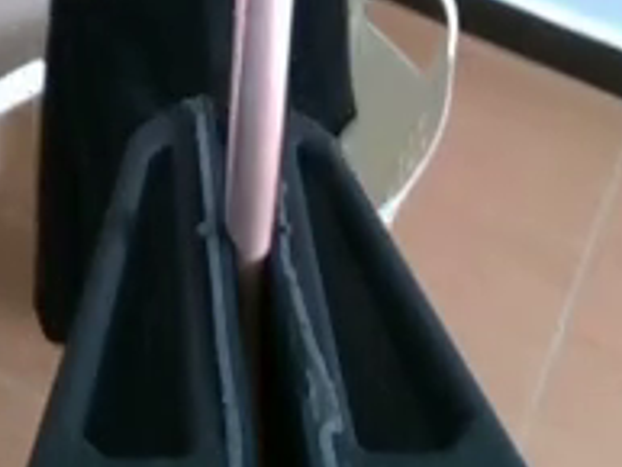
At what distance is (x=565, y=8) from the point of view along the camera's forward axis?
5.271 ft

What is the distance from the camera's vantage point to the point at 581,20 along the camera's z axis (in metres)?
1.62

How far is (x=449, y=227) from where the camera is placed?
1.50 metres

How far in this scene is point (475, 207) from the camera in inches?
60.12

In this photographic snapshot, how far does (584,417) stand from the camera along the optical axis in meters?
1.36

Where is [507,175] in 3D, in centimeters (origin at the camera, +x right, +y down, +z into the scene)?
(27.6, -8.6, 156.4)

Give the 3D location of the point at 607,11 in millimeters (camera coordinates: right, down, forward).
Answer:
(421, -323, 1583)

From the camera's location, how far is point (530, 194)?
154.9cm

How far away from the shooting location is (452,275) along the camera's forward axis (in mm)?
1458

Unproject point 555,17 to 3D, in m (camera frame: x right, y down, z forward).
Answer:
(0.360, -0.324, 1.630)

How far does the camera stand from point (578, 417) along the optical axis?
1364 millimetres

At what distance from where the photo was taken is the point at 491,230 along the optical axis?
150.8cm
